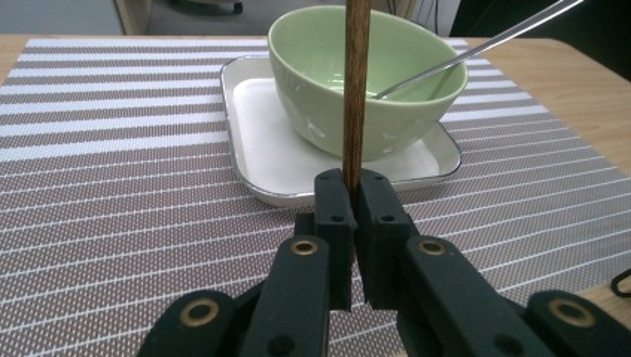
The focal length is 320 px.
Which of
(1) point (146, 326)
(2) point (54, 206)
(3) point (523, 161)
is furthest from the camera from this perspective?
(3) point (523, 161)

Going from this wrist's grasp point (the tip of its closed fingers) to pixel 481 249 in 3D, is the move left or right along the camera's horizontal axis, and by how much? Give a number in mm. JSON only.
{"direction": "right", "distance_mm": 89}

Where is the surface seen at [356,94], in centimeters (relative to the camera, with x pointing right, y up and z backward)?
(1.1, 2.4, -9.2)

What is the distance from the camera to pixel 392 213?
8.0 cm

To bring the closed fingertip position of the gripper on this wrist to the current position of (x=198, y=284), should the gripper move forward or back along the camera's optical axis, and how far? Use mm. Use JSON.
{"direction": "forward", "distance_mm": 41}

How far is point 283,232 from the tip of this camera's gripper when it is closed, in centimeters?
7.6

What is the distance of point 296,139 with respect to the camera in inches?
8.97

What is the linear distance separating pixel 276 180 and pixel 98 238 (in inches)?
3.86

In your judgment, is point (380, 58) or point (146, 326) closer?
point (146, 326)

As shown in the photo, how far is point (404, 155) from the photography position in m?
0.233

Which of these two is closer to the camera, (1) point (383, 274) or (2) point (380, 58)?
(1) point (383, 274)

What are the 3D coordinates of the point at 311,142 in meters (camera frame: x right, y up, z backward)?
(-0.003, 0.023, -0.207)

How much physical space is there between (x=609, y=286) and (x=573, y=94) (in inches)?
9.74

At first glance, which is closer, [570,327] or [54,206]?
[570,327]

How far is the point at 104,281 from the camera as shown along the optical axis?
14.9 centimetres

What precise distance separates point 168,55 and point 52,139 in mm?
122

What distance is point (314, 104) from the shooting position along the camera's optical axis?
172mm

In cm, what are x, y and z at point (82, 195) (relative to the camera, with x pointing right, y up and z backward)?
(-12.9, -0.9, -17.7)

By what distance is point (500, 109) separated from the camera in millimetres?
302

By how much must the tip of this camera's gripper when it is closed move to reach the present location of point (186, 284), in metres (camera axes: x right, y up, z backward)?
(-0.071, -0.043, -0.040)

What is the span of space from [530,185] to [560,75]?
0.747ft

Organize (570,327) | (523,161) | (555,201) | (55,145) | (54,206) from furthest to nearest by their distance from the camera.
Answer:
(523,161)
(555,201)
(55,145)
(54,206)
(570,327)

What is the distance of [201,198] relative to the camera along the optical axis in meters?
0.187

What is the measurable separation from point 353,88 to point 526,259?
16.9cm

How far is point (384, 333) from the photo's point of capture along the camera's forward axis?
0.496ft

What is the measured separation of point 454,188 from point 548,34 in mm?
1212

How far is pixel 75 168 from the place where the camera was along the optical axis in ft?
0.618
